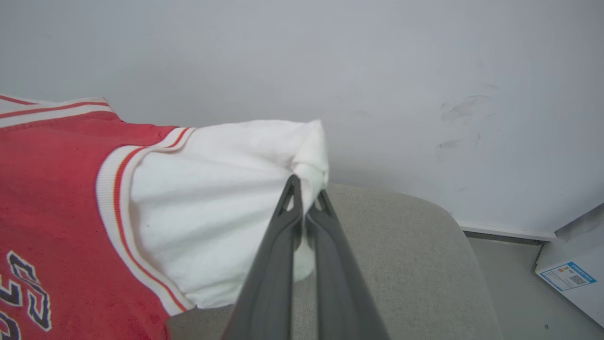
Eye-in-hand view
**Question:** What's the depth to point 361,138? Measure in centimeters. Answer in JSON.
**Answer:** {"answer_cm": 51.1}

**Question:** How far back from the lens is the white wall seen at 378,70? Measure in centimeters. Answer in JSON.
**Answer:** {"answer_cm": 41.1}

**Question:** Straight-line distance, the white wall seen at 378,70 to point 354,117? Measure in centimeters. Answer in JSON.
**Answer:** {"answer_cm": 10.1}

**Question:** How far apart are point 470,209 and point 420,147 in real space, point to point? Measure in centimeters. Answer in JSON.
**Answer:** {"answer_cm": 30.7}

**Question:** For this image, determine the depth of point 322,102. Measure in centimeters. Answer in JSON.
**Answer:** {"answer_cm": 46.0}

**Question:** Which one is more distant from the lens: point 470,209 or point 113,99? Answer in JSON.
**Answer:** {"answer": "point 470,209"}

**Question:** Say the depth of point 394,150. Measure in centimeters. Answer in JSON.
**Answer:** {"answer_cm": 52.5}

